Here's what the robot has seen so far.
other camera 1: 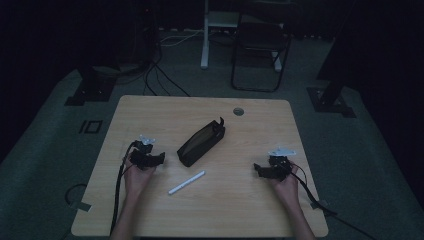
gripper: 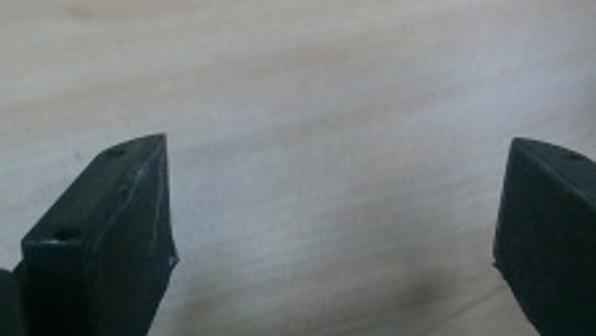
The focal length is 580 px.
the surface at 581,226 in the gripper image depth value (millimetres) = 77
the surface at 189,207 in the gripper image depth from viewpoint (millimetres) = 125
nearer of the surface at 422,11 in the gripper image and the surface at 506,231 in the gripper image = surface at 506,231 in the gripper image
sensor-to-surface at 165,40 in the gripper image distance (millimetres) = 142
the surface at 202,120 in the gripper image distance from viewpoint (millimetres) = 134
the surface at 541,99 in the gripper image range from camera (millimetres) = 137
